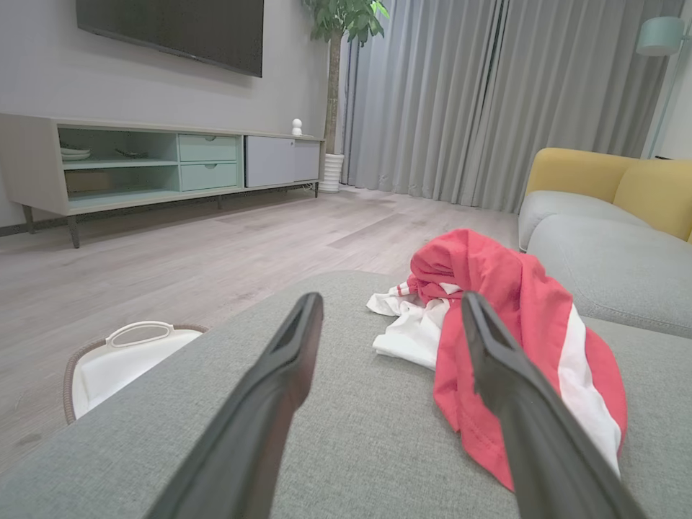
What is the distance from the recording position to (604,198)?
7.650ft

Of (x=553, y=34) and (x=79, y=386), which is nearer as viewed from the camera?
(x=79, y=386)

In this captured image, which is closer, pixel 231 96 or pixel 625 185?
pixel 625 185

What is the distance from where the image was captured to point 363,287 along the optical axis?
0.482 meters

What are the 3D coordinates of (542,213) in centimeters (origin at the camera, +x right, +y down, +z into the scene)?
(96.9, -23.3, 164.8)

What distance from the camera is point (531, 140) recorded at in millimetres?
3237

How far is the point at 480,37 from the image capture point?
3.230m

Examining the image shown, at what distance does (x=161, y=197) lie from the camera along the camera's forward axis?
6.025ft

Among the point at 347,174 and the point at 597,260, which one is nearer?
the point at 597,260

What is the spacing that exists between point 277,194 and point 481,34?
2.418 metres

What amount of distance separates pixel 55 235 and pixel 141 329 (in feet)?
4.456

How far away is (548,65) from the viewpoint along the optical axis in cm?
304.0

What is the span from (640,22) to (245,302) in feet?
12.545

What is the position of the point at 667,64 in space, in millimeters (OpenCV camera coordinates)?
(2704, -1668, 2635)

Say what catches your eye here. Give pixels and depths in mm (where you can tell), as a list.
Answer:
- TV console [144, 158]: 1867 mm
- garment [505, 310]

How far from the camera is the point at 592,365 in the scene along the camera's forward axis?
0.267 metres

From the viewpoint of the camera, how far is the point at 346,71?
3807mm

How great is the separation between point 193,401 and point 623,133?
12.776 feet
